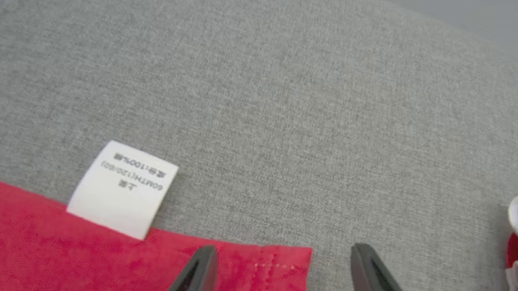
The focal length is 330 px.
Quick check: the care label near x=122, y=188 wider than 6 centimetres? Reply YES or NO.
NO
